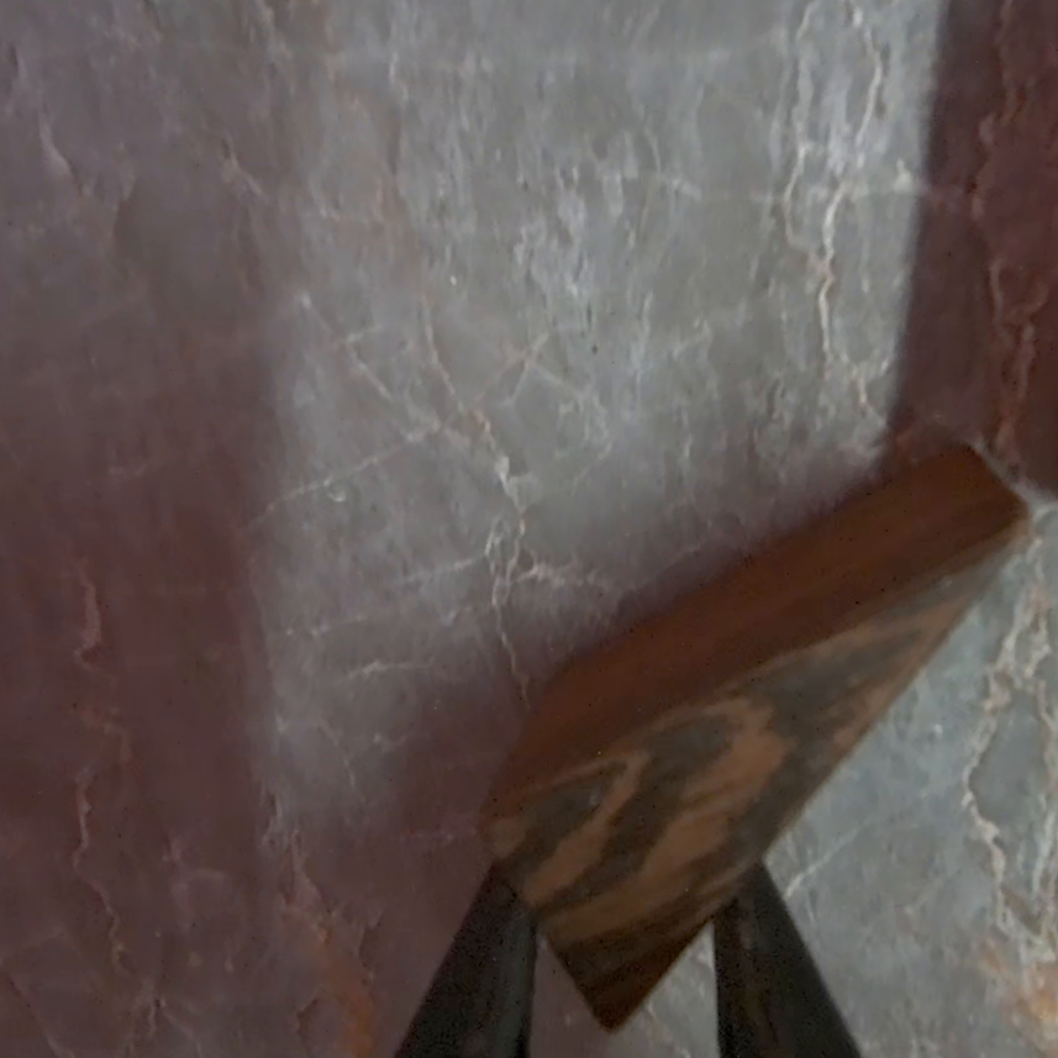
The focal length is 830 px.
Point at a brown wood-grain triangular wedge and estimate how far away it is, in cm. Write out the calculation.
Location: (672, 832)
Edge pixels: (536, 915), (908, 469)
Size in the image = √((908 − 536)² + (915 − 469)²) = 581 px
True size ≈ 6.0 cm
Depth = focal length × true size / size in the image = 830 × 6.0 / 581 = 8.6 cm
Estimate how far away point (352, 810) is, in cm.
12.0
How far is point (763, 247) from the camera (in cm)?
9.6
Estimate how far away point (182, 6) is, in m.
0.104
